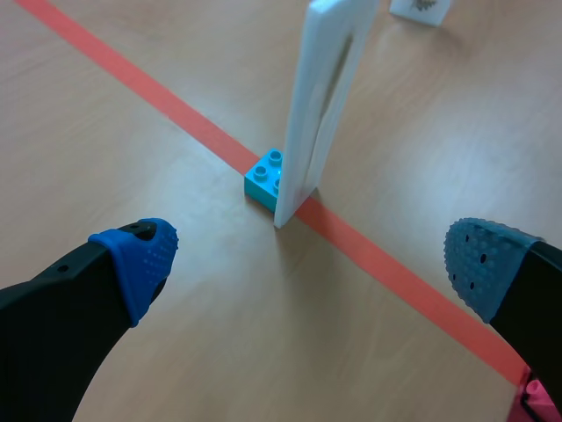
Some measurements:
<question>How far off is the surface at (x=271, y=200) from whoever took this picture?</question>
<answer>22.3 cm</answer>
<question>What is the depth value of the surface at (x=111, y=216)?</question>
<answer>21.7 cm</answer>
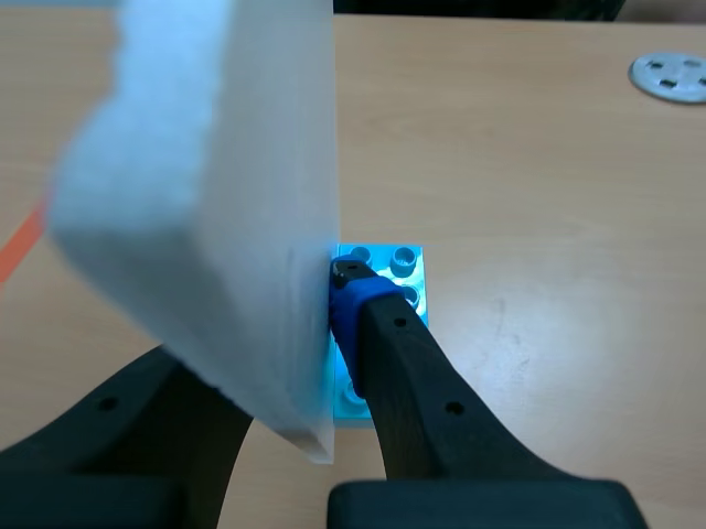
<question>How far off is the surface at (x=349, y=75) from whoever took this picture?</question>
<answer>41.5 cm</answer>
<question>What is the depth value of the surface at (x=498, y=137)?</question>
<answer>35.5 cm</answer>
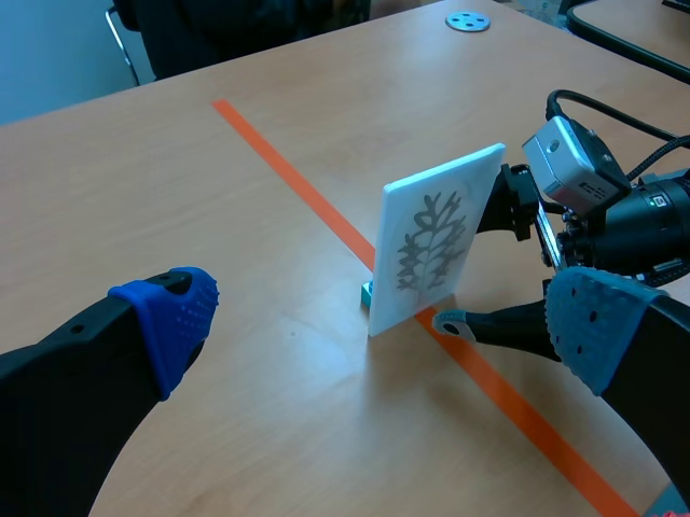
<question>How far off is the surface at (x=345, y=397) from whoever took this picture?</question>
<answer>30.7 cm</answer>
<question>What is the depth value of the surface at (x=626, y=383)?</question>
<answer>8.7 cm</answer>
